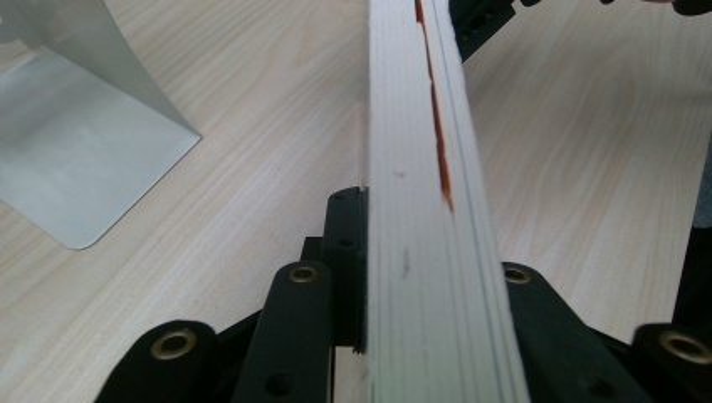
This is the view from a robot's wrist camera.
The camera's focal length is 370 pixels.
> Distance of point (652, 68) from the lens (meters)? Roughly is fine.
Point (652, 68) sits about 0.25 meters away.
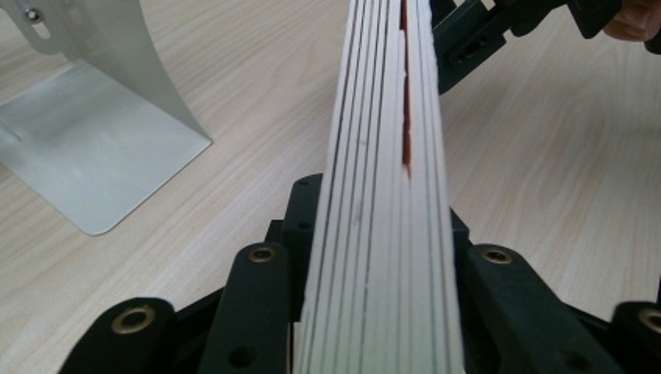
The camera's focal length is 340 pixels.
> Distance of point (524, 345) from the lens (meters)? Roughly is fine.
Point (524, 345) sits about 0.05 meters away.
